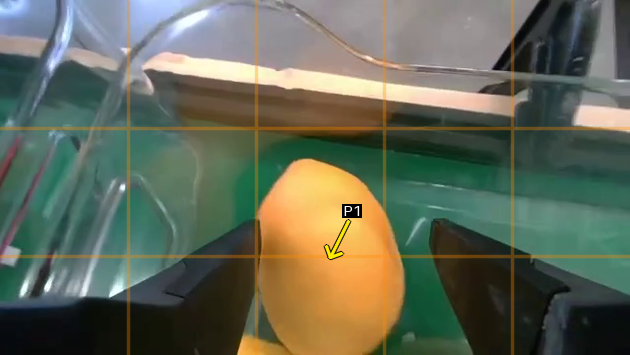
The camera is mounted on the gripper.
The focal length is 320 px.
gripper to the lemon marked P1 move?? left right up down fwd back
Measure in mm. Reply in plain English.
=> To get to the lemon marked P1: 7 millimetres to the left, 6 millimetres down and 5 millimetres back.
